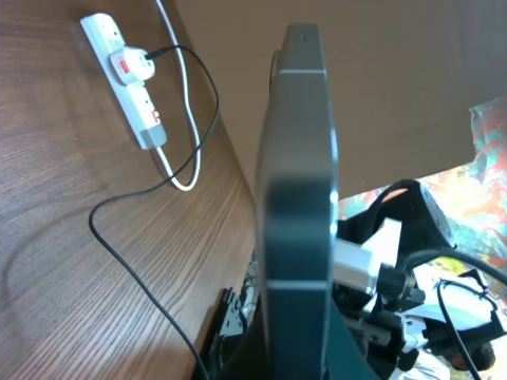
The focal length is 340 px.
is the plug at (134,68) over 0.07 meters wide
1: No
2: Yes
1
